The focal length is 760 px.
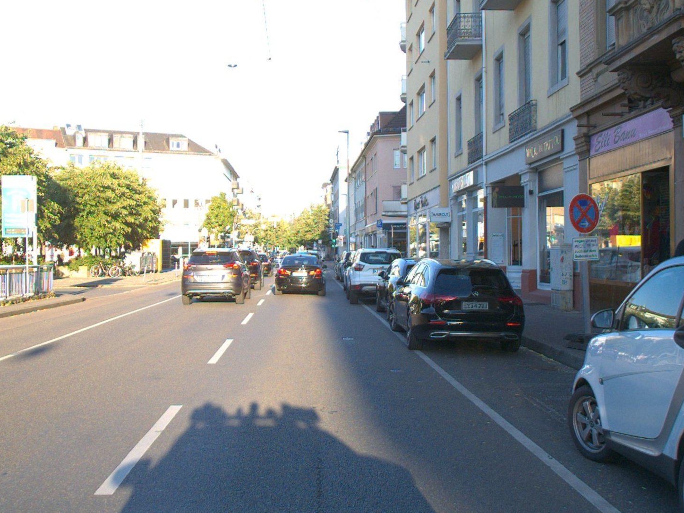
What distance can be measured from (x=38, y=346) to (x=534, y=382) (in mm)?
8264

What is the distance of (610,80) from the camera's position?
16047 mm

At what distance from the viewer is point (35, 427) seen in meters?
6.79

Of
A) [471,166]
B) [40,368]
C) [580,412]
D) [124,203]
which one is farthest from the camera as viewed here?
[124,203]

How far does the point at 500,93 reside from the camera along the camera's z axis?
25.8 meters

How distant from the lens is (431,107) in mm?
38037

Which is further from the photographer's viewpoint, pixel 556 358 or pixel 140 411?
pixel 556 358

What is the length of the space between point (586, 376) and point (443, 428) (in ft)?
4.75

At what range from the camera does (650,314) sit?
5373 mm

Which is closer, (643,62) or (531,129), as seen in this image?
(643,62)

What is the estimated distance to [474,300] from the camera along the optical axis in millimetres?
11838

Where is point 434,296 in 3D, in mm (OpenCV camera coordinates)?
(1446, 600, 11948)

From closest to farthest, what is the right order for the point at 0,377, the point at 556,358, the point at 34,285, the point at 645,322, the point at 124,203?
the point at 645,322
the point at 0,377
the point at 556,358
the point at 34,285
the point at 124,203

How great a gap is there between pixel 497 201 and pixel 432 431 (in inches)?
637

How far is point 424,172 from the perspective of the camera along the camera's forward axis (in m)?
43.2

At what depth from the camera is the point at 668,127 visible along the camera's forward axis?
13528 millimetres

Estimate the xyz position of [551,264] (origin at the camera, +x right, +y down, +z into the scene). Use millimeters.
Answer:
(5115, 188, 18726)

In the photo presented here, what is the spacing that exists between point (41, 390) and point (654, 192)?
12.5 m

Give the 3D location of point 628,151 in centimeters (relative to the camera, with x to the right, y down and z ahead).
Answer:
(565, -198, 1522)

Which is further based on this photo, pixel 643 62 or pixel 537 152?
pixel 537 152

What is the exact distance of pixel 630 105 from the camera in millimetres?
14594

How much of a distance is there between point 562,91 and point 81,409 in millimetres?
14895

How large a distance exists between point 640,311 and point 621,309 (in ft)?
1.49
